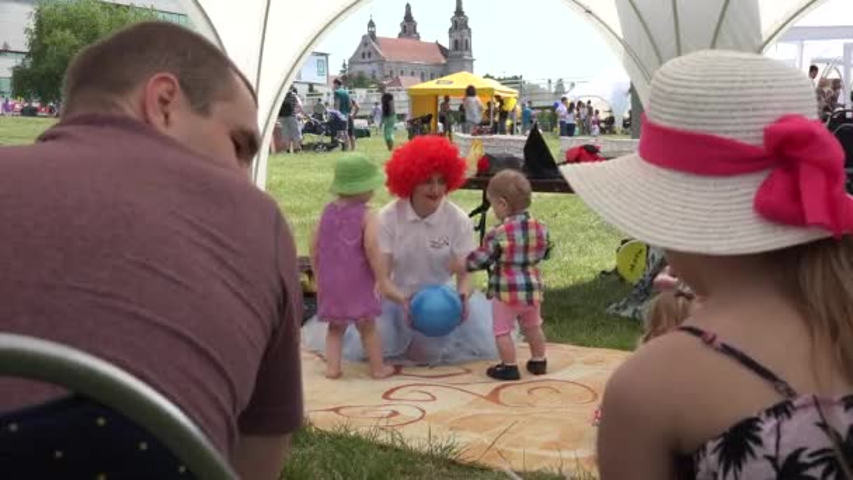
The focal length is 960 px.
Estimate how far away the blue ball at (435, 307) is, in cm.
544.1
